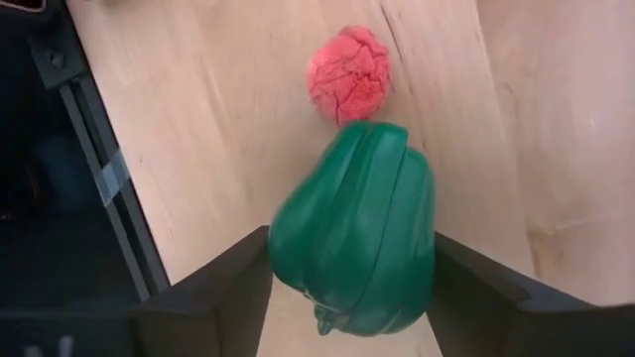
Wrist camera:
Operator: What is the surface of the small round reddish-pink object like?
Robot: It is wrinkled and creased all over.
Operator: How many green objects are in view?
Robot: One
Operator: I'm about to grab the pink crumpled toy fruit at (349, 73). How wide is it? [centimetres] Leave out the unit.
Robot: 2.8
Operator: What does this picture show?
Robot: A shiny green pepper-shaped object is near the gripper's dark fingers, with a crumpled reddish-pink ball beside it on a light wooden surface.
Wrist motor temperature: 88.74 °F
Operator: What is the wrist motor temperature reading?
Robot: 88.74 °F
